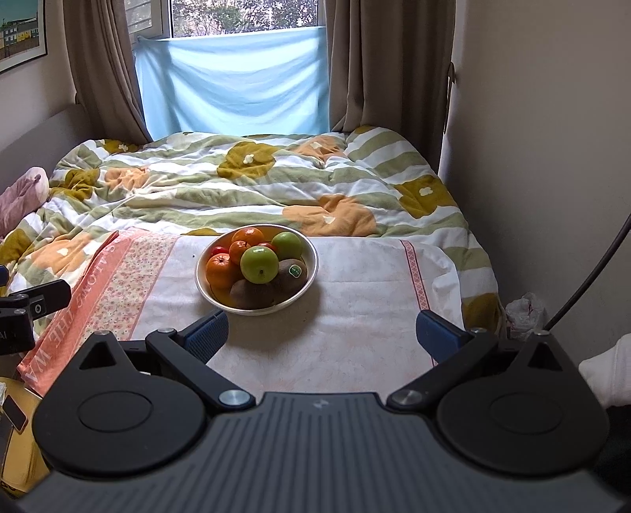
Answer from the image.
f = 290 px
### How far is the sticker @ (295, 271) from me, looking through this camera, in inches?
17.0 inches.

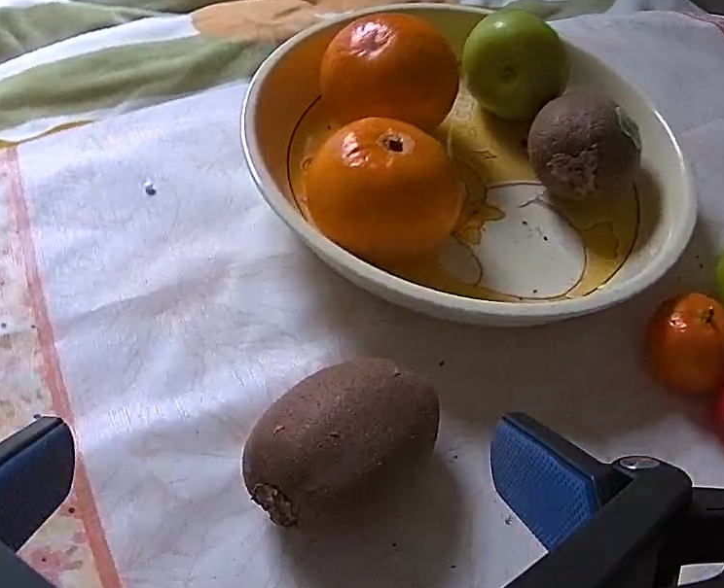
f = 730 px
### How far is the brown kiwi @ (341, 442) from me, looking through this camera, in inches?
8.1 inches.

